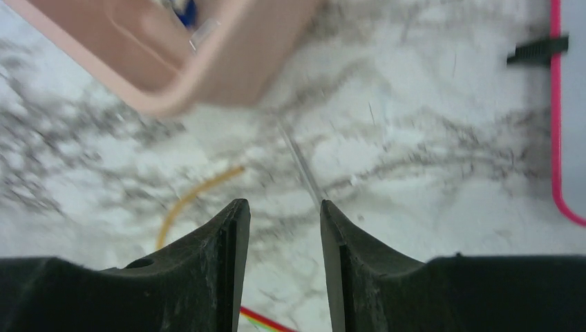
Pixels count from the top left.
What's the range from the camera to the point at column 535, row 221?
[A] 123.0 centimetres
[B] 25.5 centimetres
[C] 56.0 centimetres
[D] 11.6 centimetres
B

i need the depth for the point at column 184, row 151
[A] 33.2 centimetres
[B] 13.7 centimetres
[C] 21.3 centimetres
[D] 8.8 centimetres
A

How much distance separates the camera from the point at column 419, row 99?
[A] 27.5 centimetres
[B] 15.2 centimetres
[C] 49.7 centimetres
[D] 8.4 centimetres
A

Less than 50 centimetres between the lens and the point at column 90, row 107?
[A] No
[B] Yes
B

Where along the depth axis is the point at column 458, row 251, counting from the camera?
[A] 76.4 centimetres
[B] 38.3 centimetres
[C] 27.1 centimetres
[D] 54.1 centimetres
C

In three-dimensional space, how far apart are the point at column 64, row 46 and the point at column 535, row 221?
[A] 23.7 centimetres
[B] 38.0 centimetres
B

